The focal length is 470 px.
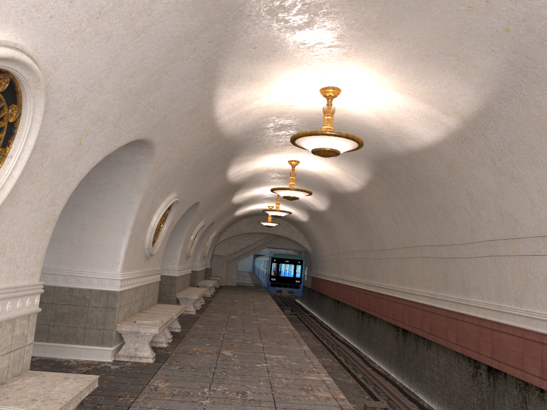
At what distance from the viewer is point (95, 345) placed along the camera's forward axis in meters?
6.64

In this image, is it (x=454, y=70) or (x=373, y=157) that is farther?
(x=373, y=157)

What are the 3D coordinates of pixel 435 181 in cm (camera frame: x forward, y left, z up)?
(796, -272, 39)

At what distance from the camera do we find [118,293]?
6757mm

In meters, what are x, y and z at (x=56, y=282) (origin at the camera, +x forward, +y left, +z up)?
(6.70, 3.07, -1.09)

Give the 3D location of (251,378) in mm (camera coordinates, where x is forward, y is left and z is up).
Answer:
(6346, 297, -2329)

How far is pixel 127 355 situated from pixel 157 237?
2631 mm

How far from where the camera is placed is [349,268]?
17.0 m

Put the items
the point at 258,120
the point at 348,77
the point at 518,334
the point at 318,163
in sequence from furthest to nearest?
the point at 318,163 > the point at 258,120 > the point at 518,334 > the point at 348,77

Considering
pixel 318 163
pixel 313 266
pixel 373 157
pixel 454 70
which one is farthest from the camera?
pixel 313 266

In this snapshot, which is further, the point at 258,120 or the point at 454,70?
the point at 258,120

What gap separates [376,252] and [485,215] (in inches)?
253

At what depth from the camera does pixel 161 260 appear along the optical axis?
9.93 m

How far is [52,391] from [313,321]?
17.6 meters

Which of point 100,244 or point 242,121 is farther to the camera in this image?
point 242,121

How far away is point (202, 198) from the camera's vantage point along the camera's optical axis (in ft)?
37.5

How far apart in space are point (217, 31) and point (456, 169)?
4424mm

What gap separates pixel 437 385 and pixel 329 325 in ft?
37.7

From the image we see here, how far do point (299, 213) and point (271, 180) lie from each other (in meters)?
6.56

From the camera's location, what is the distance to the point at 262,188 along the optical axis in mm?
15635

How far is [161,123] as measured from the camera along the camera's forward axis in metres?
5.35

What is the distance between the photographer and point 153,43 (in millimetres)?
3792

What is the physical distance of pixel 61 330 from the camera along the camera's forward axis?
663cm
